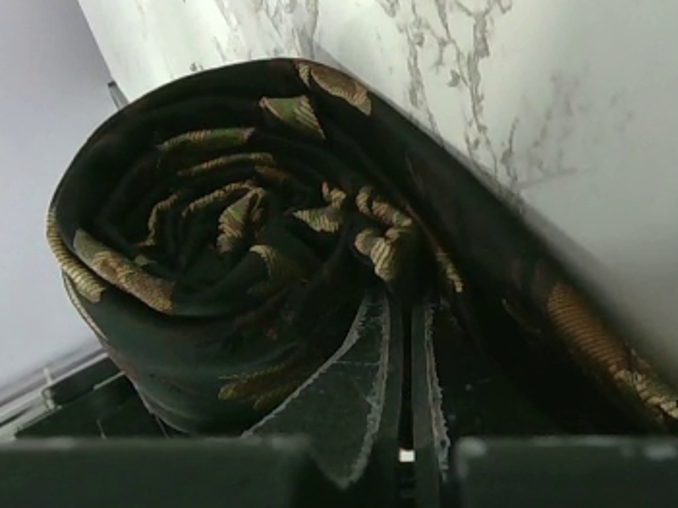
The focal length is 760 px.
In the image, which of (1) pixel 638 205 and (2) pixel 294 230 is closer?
(1) pixel 638 205

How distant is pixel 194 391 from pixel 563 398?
69 mm

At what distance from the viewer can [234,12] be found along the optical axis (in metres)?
0.198

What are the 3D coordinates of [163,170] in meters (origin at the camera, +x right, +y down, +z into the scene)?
(-0.034, -0.017, 0.153)

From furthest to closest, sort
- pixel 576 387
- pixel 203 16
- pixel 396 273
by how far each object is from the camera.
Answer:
1. pixel 203 16
2. pixel 396 273
3. pixel 576 387

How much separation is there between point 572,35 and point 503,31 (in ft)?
0.044

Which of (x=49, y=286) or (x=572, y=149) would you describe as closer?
(x=572, y=149)

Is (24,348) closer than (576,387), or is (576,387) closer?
(576,387)

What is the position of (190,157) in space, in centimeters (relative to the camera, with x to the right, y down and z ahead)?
(-2.9, -2.0, 15.4)

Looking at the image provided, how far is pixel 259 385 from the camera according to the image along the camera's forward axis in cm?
14.4

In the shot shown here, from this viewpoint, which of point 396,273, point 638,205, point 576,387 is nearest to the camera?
point 638,205

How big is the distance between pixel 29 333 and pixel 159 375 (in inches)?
28.08

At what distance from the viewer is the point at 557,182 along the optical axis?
9.6cm

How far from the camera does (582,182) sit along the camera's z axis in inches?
3.58

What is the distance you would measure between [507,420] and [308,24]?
0.322ft

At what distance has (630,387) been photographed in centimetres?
9.6

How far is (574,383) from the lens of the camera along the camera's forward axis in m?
0.108

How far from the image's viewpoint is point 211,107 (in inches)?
6.01

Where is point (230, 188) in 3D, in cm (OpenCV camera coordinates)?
(-2.1, -1.3, 15.3)

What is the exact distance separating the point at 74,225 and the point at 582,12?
10.2 cm

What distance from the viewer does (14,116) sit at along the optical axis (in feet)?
2.151

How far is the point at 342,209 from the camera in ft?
0.463

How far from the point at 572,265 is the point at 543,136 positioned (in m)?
0.020
